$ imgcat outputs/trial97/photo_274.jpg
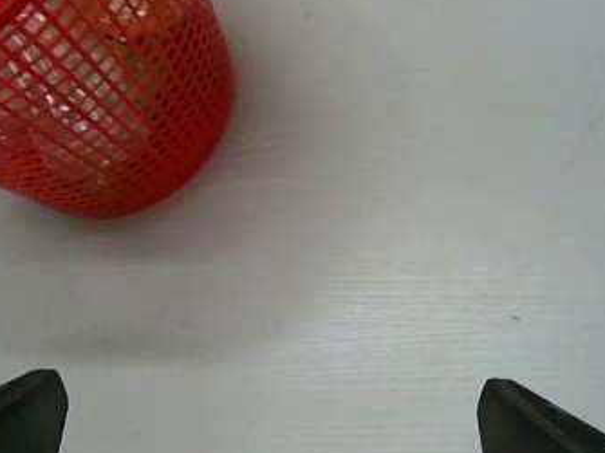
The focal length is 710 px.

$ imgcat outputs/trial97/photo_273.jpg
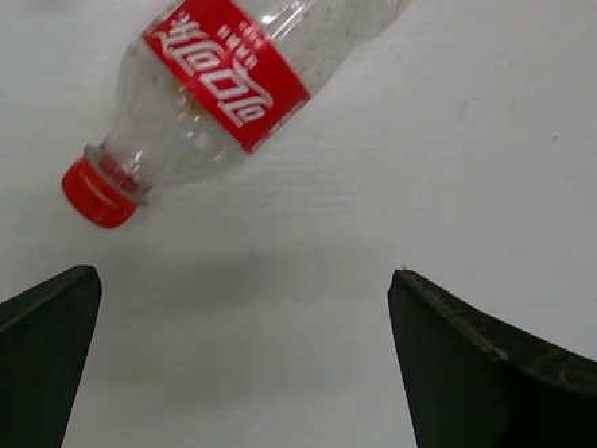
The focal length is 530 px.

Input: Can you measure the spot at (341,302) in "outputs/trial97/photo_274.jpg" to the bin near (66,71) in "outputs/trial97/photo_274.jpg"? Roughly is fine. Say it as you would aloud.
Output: two hundred one millimetres
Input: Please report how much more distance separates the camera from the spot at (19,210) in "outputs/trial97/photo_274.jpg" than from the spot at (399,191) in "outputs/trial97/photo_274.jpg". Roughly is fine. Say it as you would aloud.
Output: eighty millimetres
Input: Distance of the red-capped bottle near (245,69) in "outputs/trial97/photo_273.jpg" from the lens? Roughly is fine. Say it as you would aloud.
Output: one hundred seventy-two millimetres
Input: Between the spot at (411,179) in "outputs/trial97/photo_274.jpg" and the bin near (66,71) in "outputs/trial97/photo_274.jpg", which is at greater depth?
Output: the spot at (411,179) in "outputs/trial97/photo_274.jpg"
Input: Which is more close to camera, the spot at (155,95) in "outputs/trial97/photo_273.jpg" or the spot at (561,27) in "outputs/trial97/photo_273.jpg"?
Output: the spot at (155,95) in "outputs/trial97/photo_273.jpg"
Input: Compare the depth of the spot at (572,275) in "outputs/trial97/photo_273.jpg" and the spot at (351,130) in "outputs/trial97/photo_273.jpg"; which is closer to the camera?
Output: the spot at (351,130) in "outputs/trial97/photo_273.jpg"
